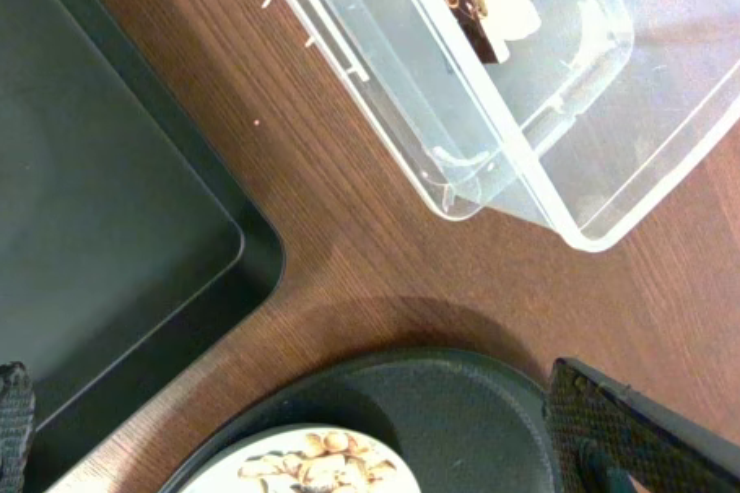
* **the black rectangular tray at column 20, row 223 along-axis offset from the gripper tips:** 147 mm.
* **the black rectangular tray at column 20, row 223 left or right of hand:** Left.
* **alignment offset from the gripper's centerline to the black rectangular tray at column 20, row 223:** 129 mm to the left, then 46 mm down.
